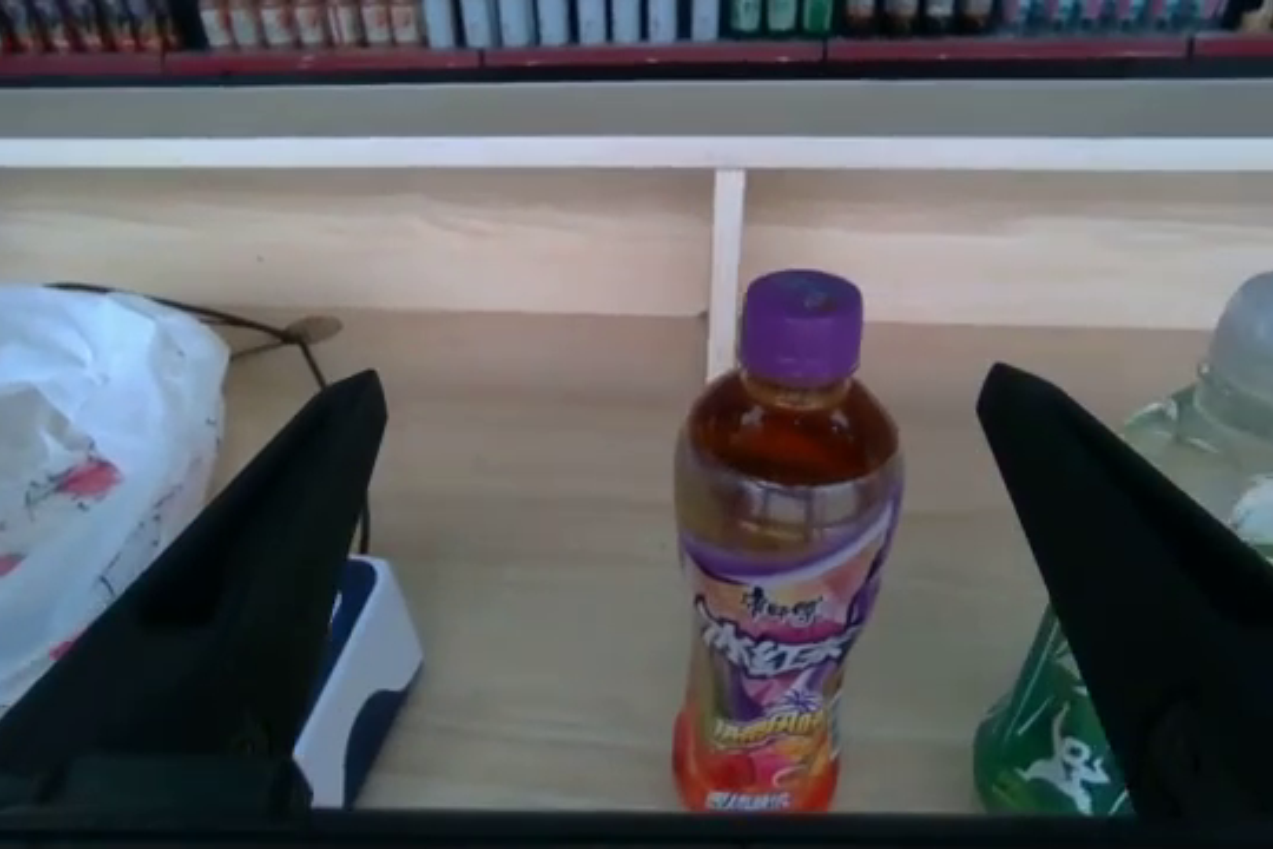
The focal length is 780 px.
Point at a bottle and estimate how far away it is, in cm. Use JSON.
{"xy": [788, 446], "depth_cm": 18.4}
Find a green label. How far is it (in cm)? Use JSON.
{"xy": [1045, 765], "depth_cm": 25.8}
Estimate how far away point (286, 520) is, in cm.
8.7
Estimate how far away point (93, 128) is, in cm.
52.6
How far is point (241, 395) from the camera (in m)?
0.578
